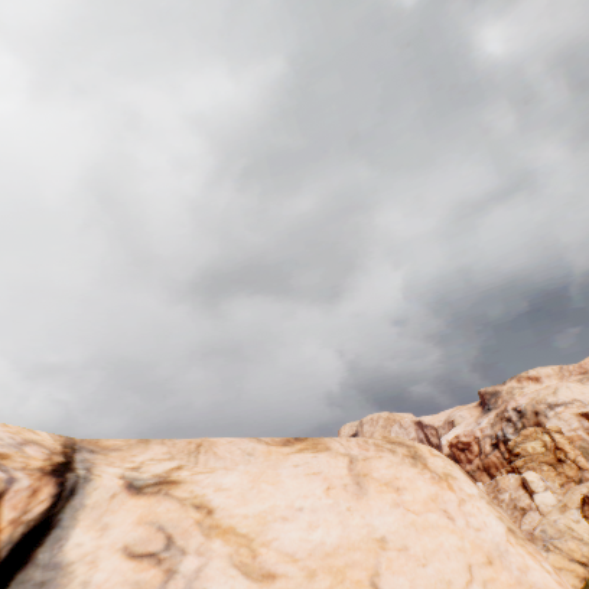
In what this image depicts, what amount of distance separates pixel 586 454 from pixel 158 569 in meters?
50.8

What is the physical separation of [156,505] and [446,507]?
4.54 meters

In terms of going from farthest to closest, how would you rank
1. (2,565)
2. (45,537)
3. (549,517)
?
1. (549,517)
2. (45,537)
3. (2,565)

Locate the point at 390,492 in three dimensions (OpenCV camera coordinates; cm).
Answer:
(158, 329, 715)

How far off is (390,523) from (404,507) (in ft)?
1.89

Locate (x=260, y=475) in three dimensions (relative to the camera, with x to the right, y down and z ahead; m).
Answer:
(-0.50, 2.79, 6.80)

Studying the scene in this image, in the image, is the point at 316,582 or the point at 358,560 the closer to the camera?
the point at 316,582

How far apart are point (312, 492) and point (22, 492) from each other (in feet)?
12.2

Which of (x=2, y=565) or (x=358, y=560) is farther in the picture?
(x=358, y=560)

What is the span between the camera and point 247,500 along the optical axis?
617cm

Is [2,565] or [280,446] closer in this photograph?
[2,565]

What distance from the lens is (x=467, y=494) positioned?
302 inches

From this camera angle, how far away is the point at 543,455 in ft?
147

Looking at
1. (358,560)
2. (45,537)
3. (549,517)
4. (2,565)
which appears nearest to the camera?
(2,565)

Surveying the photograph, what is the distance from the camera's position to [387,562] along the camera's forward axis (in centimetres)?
558

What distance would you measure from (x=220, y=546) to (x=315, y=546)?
119cm

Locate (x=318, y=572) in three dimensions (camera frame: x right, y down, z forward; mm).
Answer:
(294, 3385, 5245)

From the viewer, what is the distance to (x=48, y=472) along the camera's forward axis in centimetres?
536

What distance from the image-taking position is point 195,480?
634cm

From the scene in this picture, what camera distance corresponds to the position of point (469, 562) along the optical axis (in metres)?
5.93

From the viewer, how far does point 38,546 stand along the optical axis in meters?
4.88

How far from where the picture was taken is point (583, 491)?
3816 centimetres

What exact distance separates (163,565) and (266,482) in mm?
1947
